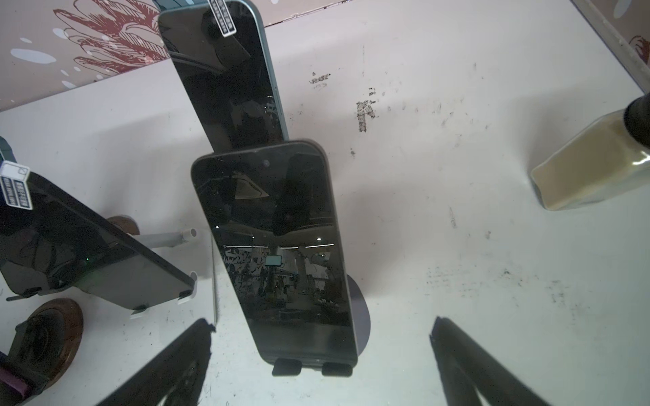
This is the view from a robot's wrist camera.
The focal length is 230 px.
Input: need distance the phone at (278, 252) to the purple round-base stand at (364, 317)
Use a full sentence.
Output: The actual distance between the phone at (278, 252) and the purple round-base stand at (364, 317) is close to 13.6 cm.
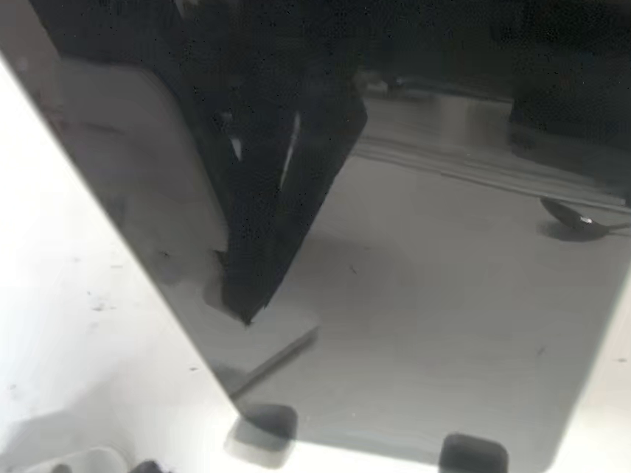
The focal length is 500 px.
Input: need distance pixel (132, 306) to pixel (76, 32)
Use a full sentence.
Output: The actual distance between pixel (132, 306) and pixel (76, 32) is close to 16.2 cm.
